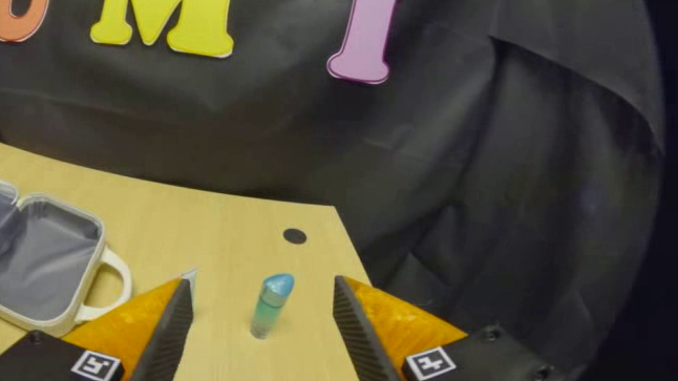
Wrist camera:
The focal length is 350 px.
Between the spot at pixel (304, 41) and the spot at pixel (516, 84), the one lying at greater depth is the spot at pixel (516, 84).
From where the picture was taken, the tabletop @ (220, 224) is about 75 cm away.
The nearer to the camera, of the spot at pixel (235, 319) and the spot at pixel (369, 159), is the spot at pixel (235, 319).
The camera sees the spot at pixel (348, 206) at a depth of 99 cm.
The range from the camera to the spot at pixel (133, 45) is 60 cm.
The spot at pixel (248, 13) lies at roughly 63 cm from the camera.
Between the spot at pixel (369, 159) and the tabletop @ (220, 224), the distance is 43 cm.
